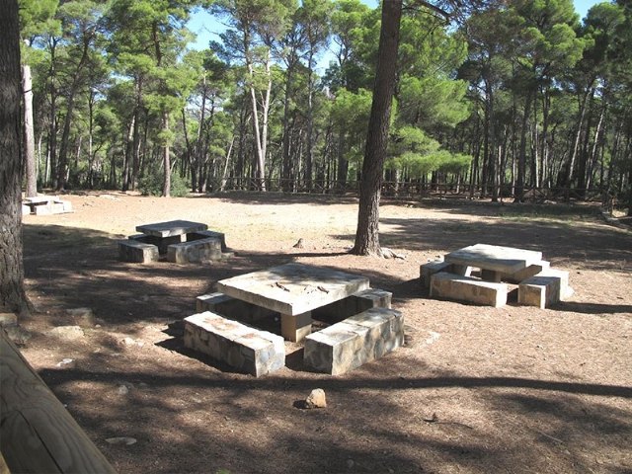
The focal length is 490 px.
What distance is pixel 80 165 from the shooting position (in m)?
47.2

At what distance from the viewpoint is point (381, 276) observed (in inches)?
292

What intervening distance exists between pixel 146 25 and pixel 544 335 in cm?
2146

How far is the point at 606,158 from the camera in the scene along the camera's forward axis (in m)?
49.0

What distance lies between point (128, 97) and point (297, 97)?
12.3 m

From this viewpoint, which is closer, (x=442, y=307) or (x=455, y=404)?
(x=455, y=404)

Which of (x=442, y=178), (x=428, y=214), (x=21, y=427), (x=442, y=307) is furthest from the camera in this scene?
(x=442, y=178)

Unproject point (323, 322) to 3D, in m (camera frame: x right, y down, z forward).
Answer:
(0.08, 0.92, 5.29)

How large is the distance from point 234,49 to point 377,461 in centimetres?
2620

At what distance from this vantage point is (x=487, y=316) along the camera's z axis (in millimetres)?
5578

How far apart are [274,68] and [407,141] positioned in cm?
1268

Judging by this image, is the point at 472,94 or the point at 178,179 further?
the point at 472,94

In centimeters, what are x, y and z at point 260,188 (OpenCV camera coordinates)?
(-317, -278, 2805)

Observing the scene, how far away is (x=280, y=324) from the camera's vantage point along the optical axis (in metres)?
4.98

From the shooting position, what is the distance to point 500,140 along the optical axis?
3884 cm

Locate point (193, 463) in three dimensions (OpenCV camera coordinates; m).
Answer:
(-0.64, 1.18, 2.56)

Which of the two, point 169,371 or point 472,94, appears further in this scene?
point 472,94

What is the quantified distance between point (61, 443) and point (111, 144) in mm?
47338

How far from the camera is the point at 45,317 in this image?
15.0 feet

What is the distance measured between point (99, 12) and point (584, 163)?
2617 centimetres

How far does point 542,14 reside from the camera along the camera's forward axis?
23.4 m

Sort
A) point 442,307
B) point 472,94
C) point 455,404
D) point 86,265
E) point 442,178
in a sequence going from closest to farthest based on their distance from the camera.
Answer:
point 455,404, point 442,307, point 86,265, point 472,94, point 442,178

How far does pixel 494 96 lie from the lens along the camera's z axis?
3122cm
